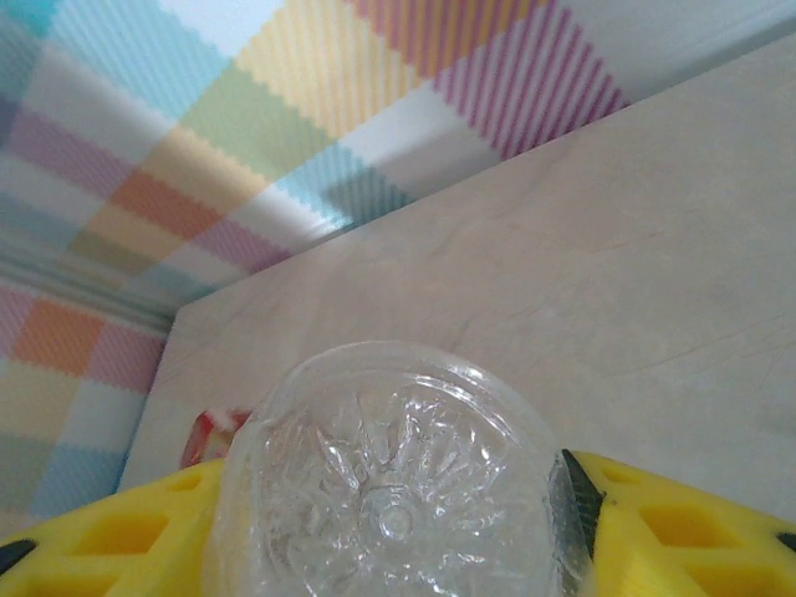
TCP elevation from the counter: 0.15m
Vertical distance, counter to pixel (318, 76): 0.12m
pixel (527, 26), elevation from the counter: 0.07m
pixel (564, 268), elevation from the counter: 0.00m
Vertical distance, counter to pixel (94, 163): 0.19m
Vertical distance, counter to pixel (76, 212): 0.18m
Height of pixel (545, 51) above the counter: 0.05m
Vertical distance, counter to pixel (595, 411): 0.00m
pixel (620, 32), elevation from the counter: 0.04m
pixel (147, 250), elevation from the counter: 0.10m
